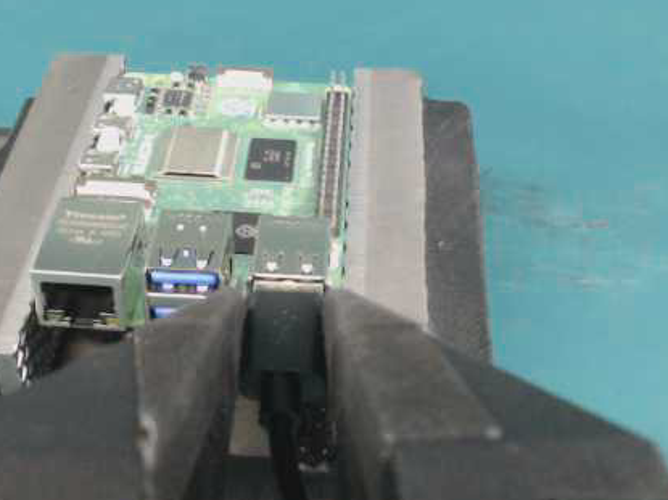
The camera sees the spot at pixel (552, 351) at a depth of 268 mm.
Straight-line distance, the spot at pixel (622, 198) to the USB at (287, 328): 178 mm.
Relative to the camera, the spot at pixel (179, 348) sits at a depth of 115 mm.
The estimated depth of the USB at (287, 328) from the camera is 171 mm.
